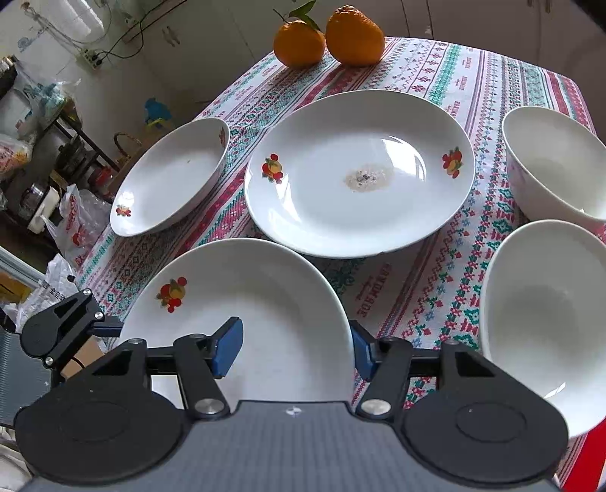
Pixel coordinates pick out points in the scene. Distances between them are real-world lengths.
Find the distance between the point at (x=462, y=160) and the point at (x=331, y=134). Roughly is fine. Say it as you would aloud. One hundred twenty-nine millimetres
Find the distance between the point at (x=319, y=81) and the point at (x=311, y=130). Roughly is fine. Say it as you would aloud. One hundred forty-four millimetres
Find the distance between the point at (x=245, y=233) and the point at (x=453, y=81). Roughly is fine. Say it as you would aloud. Three hundred four millimetres
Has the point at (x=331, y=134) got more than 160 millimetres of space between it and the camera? Yes
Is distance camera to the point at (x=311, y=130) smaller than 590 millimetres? Yes
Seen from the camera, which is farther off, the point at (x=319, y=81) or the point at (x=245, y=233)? The point at (x=319, y=81)
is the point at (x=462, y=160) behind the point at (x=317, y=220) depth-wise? No
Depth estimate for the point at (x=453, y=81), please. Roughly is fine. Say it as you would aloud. Two hundred forty-nine millimetres
